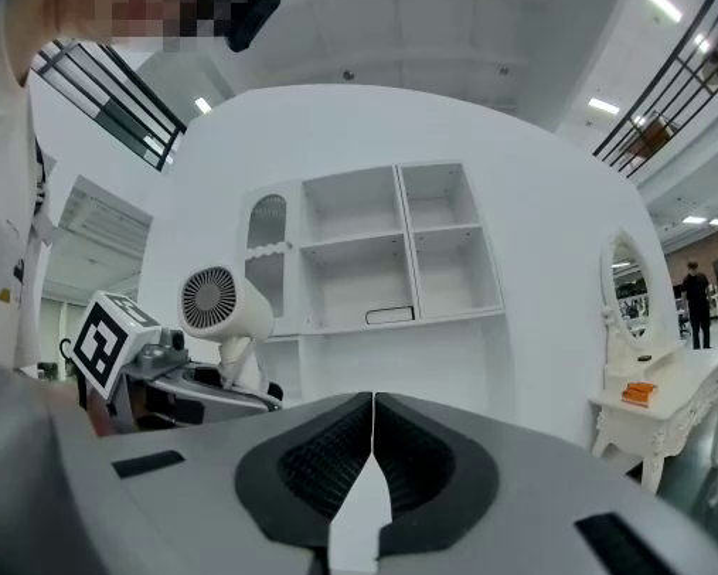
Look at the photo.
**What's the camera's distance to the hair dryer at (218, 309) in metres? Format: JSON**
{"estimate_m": 0.182}

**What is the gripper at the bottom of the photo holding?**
Nothing that can be seen

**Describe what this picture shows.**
A wide-angle view from a gripper shows a white wall with built-in shelves, a white device with a round grille on the left, and a white dressing table with an oval mirror on the right.

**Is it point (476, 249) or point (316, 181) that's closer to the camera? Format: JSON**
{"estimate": "point (476, 249)"}

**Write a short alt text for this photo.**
Gripper's view of white wall shelves and a dressing table in a bright indoor space.

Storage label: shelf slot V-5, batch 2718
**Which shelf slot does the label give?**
The label gives shelf slot V-5.

